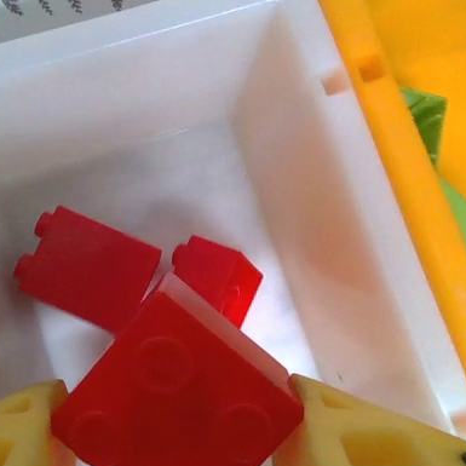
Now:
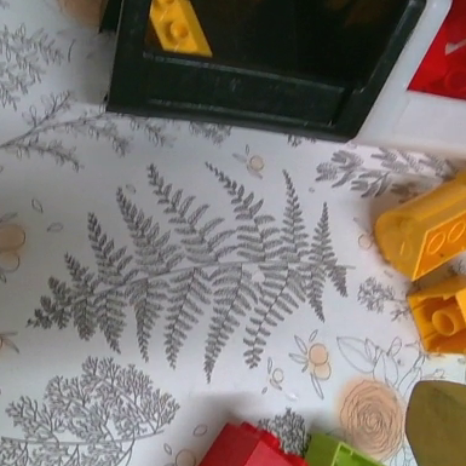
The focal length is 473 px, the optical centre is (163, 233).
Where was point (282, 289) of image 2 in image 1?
out of view
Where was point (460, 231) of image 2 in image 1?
out of view
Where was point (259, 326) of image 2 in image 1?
out of view
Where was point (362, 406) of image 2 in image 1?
out of view
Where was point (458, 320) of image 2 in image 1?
out of view
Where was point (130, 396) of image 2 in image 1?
out of view
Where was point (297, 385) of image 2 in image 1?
out of view
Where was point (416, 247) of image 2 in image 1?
out of view
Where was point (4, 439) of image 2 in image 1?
out of view
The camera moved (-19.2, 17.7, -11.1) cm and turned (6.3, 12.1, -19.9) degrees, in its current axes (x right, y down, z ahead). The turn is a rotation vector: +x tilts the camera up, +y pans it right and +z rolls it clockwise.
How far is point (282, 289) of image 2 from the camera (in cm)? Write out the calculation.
In image 1: out of view, so can't triangulate
Depth by eye ~ 23.1 cm
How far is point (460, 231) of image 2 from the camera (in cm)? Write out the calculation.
In image 1: out of view, so can't triangulate
Depth by eye ~ 24.1 cm
